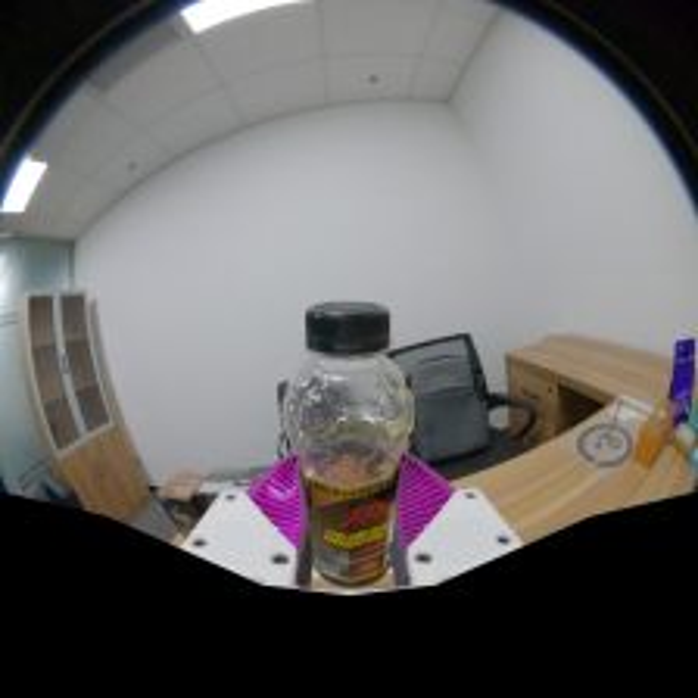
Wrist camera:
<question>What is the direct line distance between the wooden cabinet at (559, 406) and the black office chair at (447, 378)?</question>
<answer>0.502 metres</answer>
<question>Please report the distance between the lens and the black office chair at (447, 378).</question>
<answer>1.064 metres</answer>
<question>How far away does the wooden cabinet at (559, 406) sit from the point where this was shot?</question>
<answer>0.802 metres</answer>
